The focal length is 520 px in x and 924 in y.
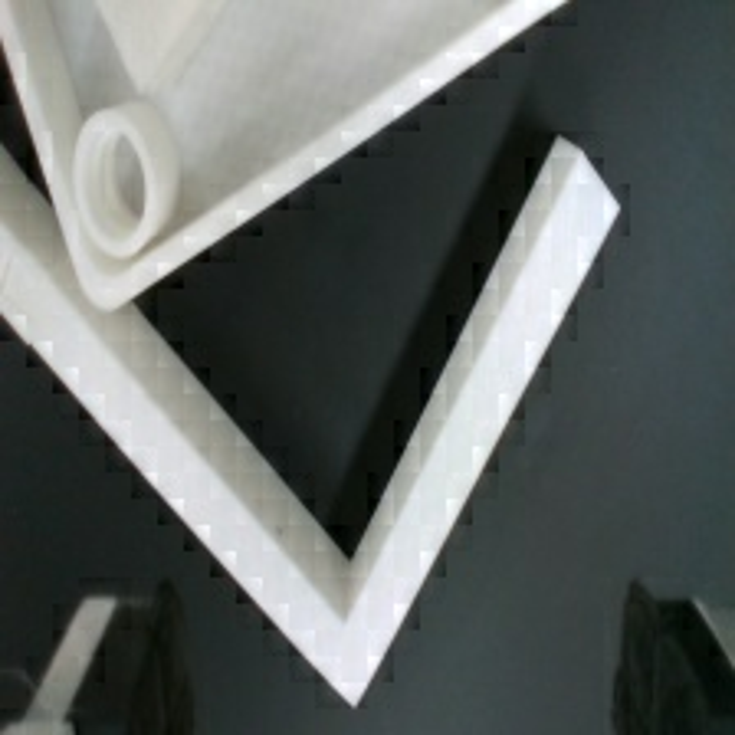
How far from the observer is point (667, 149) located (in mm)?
222

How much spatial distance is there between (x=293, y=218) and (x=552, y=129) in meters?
0.115

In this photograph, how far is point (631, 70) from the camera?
21.6 centimetres

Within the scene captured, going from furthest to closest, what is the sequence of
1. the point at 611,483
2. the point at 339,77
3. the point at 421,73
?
the point at 611,483 → the point at 339,77 → the point at 421,73

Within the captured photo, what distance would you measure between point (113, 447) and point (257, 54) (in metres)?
0.132

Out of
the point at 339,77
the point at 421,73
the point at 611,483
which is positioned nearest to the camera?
the point at 421,73

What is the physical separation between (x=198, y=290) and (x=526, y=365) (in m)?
0.148

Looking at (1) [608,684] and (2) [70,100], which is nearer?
(2) [70,100]

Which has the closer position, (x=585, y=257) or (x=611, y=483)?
(x=585, y=257)

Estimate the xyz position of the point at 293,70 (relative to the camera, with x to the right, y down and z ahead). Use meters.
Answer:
(-0.033, -0.069, 0.220)

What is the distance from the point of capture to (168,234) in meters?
0.233

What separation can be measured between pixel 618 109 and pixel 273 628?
21.6cm

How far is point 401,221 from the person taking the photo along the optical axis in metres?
0.232

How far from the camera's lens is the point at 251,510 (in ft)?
0.757

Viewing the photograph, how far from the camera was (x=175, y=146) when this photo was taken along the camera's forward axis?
227mm

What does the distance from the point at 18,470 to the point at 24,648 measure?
6.2cm

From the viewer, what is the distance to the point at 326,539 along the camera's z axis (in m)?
0.259

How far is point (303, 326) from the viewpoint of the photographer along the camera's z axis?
0.797 ft

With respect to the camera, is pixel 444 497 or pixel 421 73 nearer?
pixel 421 73

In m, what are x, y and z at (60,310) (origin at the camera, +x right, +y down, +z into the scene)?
(-0.130, -0.012, 0.216)

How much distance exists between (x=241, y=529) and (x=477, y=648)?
12.8cm

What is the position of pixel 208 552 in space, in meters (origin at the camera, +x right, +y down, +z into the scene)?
(-0.085, 0.056, 0.268)

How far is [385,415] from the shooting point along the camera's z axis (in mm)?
249
